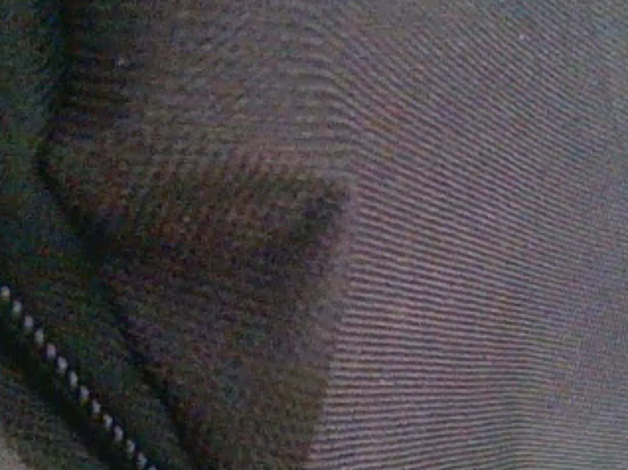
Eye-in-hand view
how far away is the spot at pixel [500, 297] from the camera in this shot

Roughly 16.6 cm.

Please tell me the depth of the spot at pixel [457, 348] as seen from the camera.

Roughly 15.9 cm.

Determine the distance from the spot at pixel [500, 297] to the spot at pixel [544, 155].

Roughly 3.3 cm.

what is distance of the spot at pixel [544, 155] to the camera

Roughly 17.3 cm.

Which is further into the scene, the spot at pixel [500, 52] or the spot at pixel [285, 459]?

The spot at pixel [500, 52].

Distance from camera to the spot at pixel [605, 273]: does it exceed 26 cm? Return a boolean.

False

